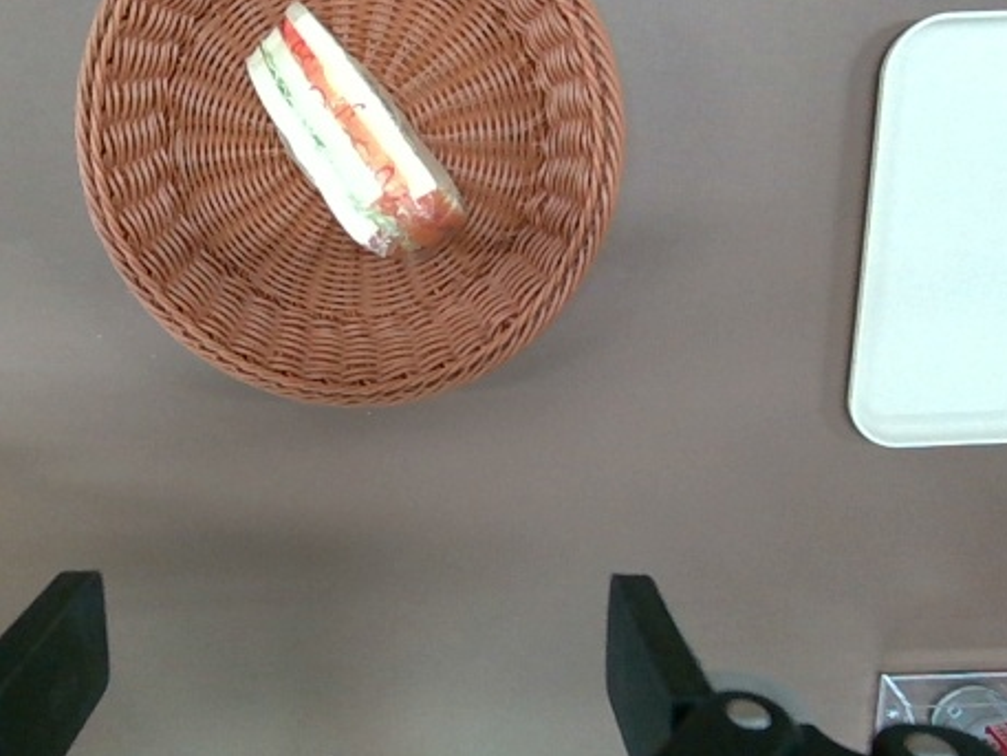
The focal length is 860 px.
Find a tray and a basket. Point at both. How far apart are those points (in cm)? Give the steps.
Tray: pixel (994, 225), depth ≈ 51.4 cm
Basket: pixel (177, 247), depth ≈ 50.2 cm
Offset in the image plane ≈ 49.1 cm
Depth offset = 51.4 - 50.2 = 1.2 cm
Straight-line distance = sqrt(offset in the image plane^2 + depth offset^2) = sqrt(49.1^2 + 1.2^2) = 49.1 cm
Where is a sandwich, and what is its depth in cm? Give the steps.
Pixel: (353, 135)
Edge pixels: (302, 170), (391, 101)
Apparent size = sqrt((391 - 302)^2 + (170 - 101)^2) = 113 px
Actual size ≈ 5.5 cm
Depth = focal length * actual size / apparent size = 860 * 5.5 / 113 = 41.9 cm
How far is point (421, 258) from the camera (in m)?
0.516
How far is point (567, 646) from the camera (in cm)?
60.5
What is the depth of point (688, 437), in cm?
55.8
